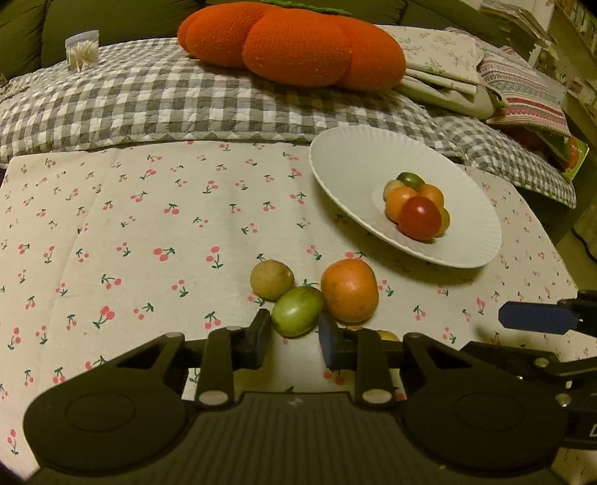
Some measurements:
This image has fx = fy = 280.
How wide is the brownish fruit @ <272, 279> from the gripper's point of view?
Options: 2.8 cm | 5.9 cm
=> 2.8 cm
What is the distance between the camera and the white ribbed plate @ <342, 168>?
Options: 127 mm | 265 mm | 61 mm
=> 265 mm
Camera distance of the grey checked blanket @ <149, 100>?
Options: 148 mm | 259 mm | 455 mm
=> 259 mm
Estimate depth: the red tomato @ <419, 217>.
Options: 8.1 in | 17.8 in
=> 8.1 in
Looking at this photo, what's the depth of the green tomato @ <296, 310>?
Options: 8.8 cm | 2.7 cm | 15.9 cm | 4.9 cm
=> 15.9 cm
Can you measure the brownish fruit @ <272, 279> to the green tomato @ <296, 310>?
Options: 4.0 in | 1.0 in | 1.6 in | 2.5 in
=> 1.0 in
